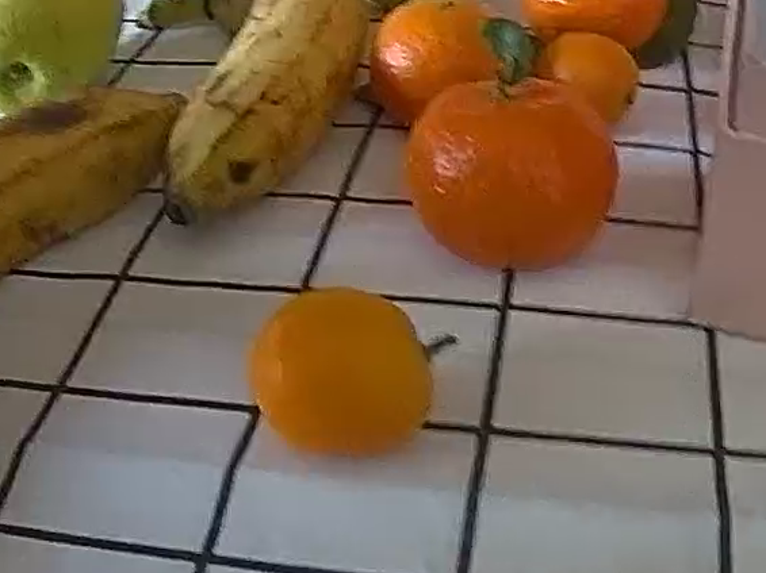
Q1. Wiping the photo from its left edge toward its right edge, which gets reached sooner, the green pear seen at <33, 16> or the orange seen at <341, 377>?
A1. The green pear.

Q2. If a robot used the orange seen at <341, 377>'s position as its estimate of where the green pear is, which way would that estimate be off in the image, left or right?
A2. Right.

